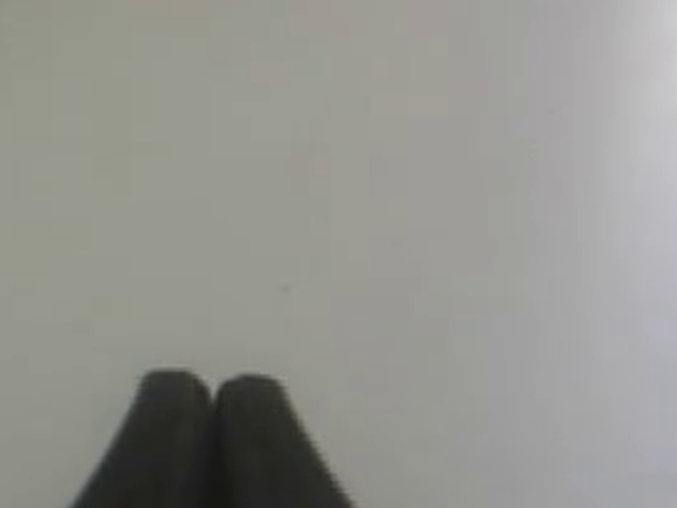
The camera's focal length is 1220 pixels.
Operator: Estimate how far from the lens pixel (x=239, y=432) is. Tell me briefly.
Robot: Close to 0.104 m.
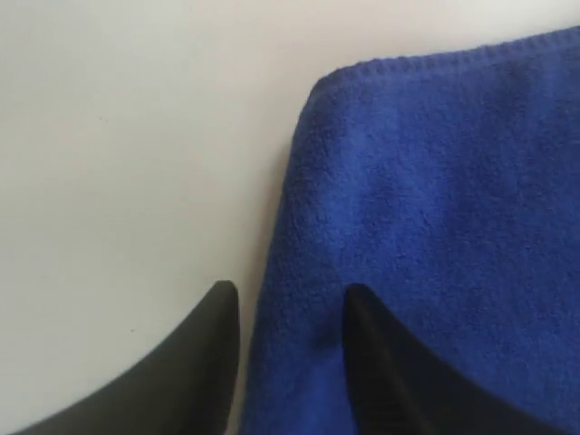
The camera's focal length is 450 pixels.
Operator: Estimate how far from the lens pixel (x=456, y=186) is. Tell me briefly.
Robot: Close to 0.136 m.
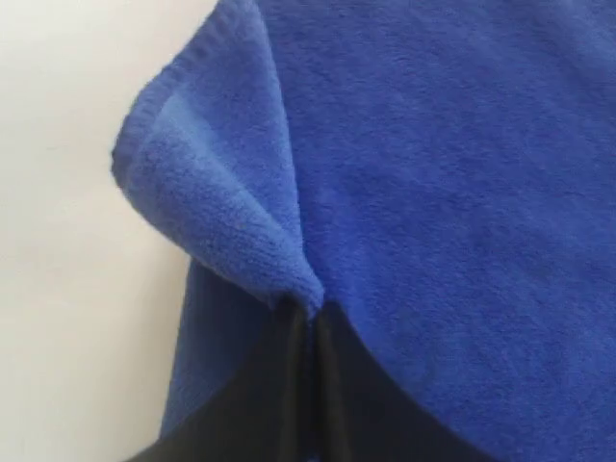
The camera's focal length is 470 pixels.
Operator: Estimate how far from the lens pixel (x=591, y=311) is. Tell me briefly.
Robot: Close to 0.135 m.
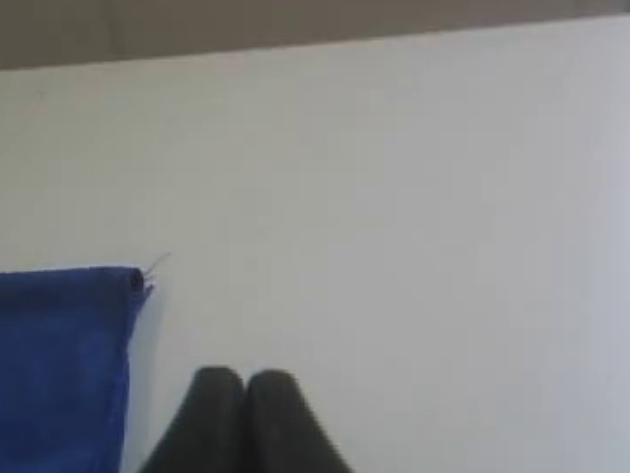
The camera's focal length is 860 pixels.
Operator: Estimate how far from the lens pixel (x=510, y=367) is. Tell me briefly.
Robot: Close to 0.430 m.
